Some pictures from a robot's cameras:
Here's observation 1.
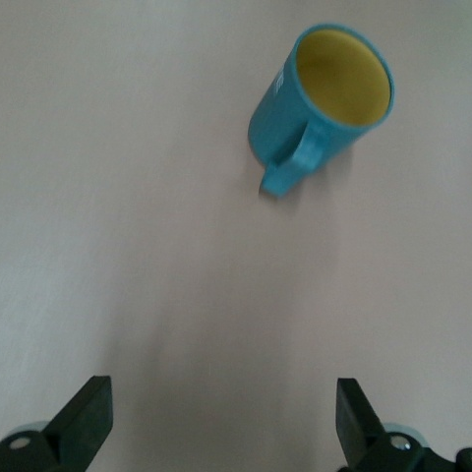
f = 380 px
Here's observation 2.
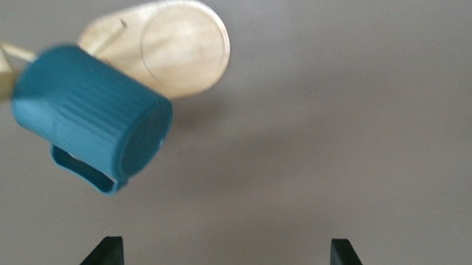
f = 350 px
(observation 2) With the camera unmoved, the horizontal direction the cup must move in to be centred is right.
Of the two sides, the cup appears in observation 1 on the right.
